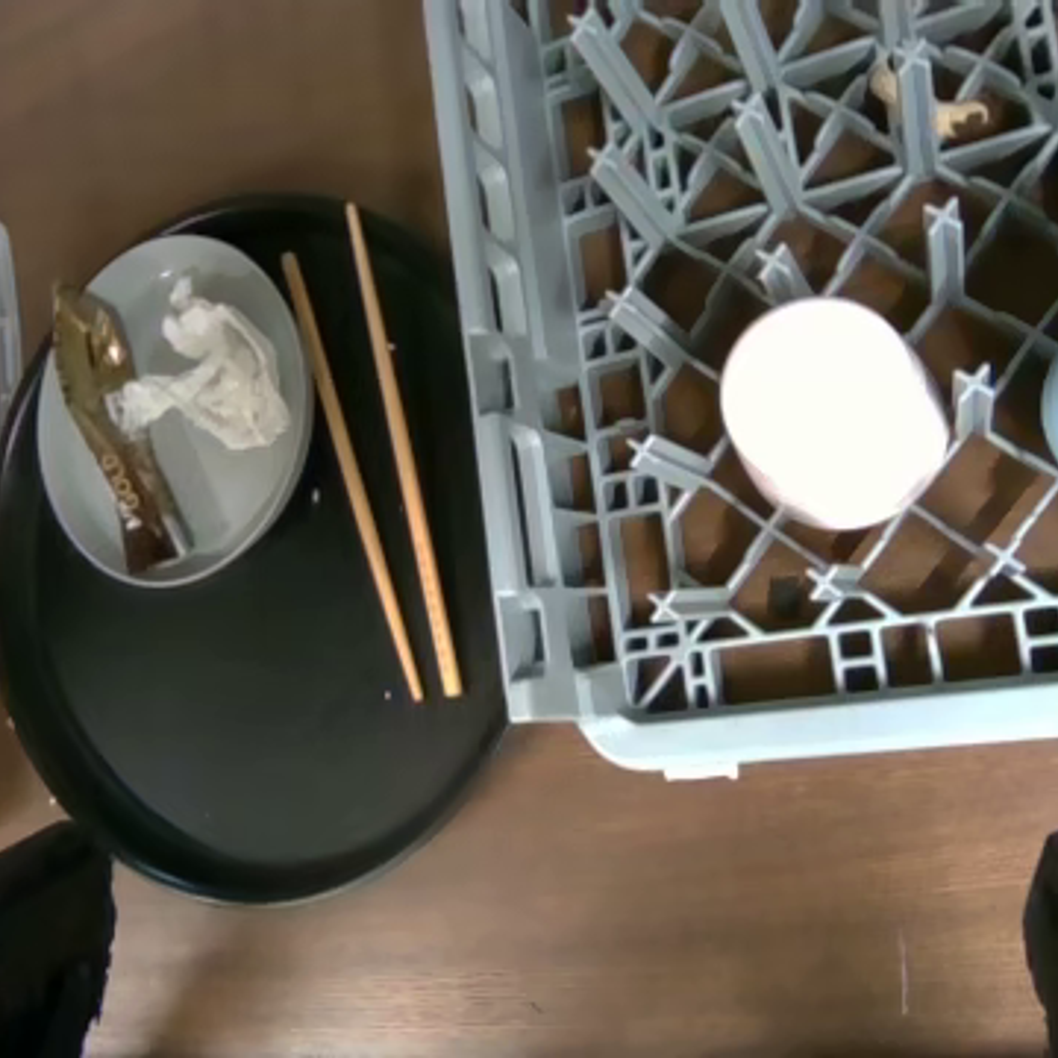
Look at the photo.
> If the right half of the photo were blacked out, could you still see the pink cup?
no
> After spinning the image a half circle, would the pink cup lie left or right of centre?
left
